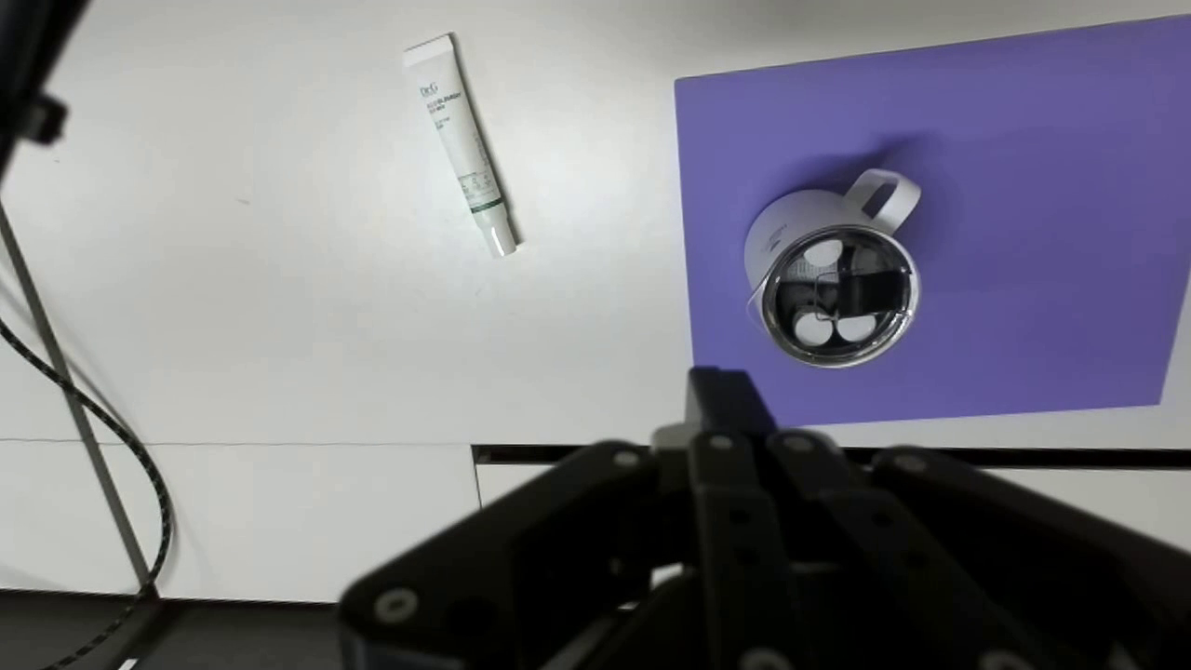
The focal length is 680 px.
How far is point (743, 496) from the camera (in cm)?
10.3
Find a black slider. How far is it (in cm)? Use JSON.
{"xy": [871, 292], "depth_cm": 37.9}
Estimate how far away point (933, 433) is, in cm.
51.7
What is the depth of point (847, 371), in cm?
50.2
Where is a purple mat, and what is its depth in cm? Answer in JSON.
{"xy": [1034, 250], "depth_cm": 45.4}
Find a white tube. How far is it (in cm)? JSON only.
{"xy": [461, 144], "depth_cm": 44.3}
